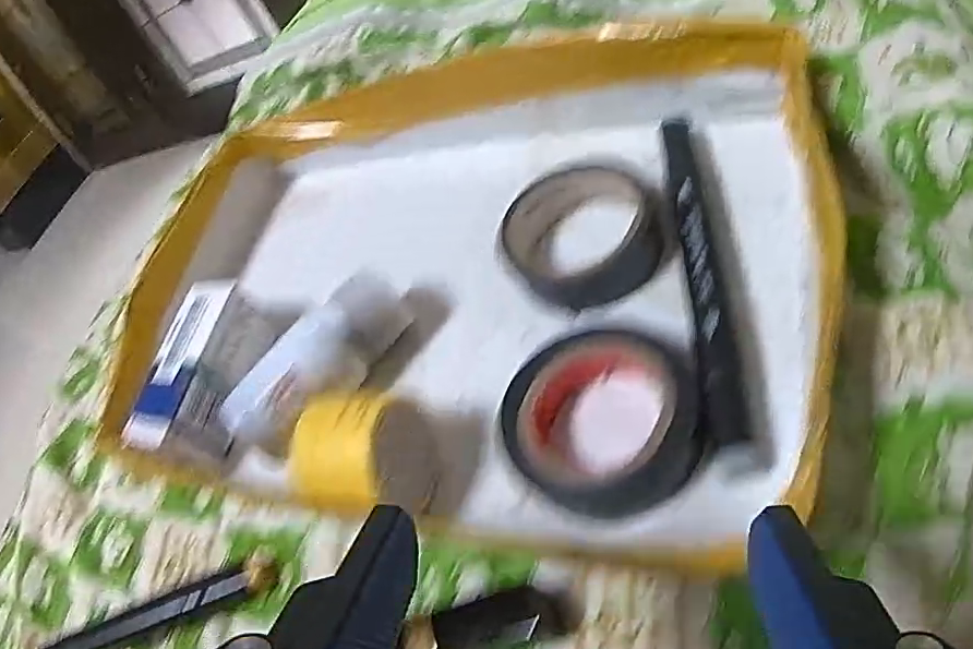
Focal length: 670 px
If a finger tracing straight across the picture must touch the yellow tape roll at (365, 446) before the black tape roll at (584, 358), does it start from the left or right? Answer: Left.
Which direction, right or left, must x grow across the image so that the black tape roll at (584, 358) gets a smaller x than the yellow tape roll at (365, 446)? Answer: Left.
